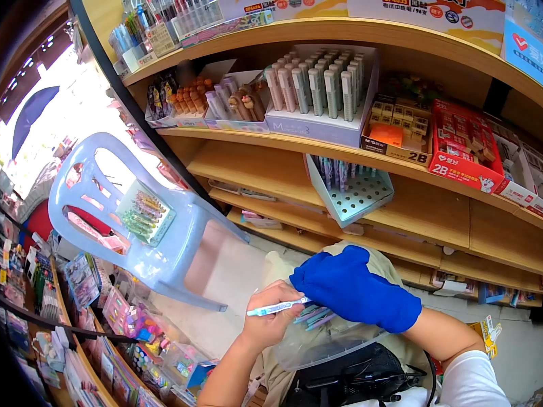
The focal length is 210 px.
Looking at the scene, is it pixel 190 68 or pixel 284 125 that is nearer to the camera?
pixel 284 125

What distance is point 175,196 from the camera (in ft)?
2.52

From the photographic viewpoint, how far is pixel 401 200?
44.1cm

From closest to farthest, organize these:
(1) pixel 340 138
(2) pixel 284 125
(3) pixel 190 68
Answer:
(1) pixel 340 138, (2) pixel 284 125, (3) pixel 190 68

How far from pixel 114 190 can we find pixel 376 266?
100.6 cm

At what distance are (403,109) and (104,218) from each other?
1053mm

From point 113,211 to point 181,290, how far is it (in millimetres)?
455

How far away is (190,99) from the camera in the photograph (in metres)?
0.41

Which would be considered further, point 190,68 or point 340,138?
point 190,68

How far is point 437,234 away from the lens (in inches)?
14.71

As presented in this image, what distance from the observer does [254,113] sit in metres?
0.36

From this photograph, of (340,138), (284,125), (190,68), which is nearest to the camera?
(340,138)

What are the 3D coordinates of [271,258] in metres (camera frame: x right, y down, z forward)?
(-0.001, 0.145, 0.542)

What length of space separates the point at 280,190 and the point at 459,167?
44.2cm

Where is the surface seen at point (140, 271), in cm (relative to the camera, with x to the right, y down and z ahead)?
(-48.5, 24.1, 62.7)

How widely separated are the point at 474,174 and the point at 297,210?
576 millimetres

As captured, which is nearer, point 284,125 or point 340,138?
point 340,138

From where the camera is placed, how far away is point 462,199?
1.261 feet

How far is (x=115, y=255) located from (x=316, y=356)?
878 millimetres

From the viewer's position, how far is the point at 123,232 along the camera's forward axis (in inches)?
29.22

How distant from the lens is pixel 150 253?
0.66 metres

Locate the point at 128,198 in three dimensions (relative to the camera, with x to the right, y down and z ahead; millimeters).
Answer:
(-546, -19, 661)

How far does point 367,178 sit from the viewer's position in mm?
450
